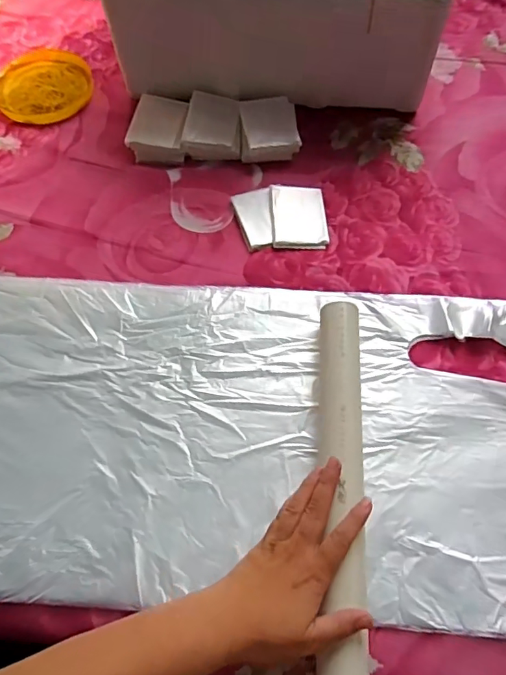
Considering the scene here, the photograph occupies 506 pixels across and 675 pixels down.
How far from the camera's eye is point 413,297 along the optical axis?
1.699ft

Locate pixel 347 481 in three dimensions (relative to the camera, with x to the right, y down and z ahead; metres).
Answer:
(0.079, 0.121, 0.403)

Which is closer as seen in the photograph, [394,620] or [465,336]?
[394,620]

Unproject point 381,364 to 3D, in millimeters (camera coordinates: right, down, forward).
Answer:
(130, 27, 489)

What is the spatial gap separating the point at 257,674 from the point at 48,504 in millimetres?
232

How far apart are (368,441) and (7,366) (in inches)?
14.52

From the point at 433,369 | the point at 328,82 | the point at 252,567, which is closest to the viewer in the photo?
the point at 252,567

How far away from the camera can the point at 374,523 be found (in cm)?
41.9

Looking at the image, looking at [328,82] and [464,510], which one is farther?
[328,82]

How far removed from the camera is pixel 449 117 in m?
0.644

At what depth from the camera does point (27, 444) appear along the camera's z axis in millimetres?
469

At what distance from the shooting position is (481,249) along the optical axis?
547 millimetres

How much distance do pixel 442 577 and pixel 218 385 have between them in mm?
261

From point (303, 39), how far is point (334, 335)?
0.361 meters

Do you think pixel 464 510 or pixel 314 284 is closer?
pixel 464 510

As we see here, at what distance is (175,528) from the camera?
428 mm

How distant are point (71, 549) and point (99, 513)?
36 mm

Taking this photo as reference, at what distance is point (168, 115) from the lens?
2.076ft

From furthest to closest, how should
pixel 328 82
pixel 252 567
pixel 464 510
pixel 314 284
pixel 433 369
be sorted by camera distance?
pixel 328 82 → pixel 314 284 → pixel 433 369 → pixel 464 510 → pixel 252 567

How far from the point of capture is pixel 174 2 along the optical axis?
556mm

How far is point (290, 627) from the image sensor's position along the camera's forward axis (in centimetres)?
33.6

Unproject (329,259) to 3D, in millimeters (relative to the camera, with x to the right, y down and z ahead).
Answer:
(87, -87, 551)

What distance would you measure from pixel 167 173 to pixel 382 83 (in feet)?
0.947
